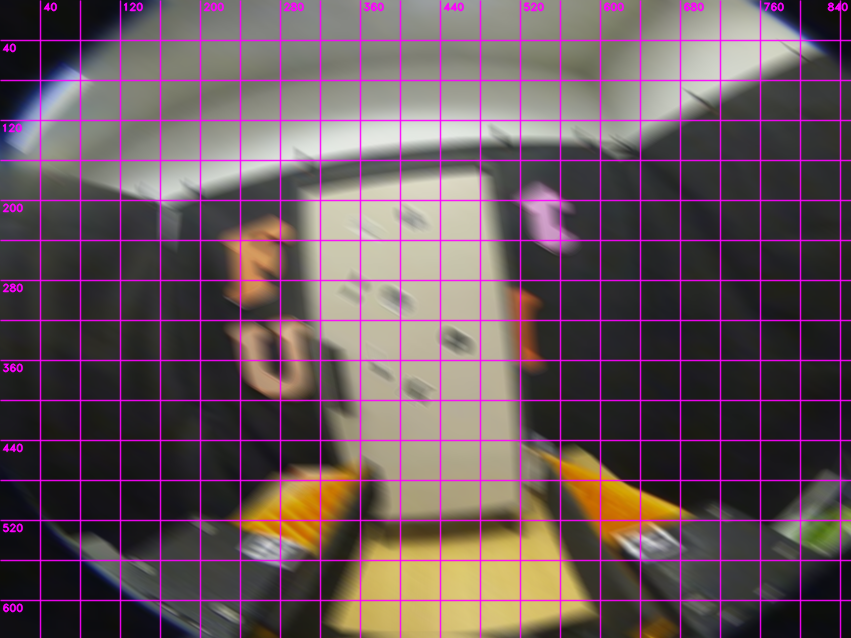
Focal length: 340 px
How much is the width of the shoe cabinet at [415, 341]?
35.0 cm.
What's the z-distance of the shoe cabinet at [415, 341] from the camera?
59.1 cm.
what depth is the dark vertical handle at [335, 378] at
57.0 cm.
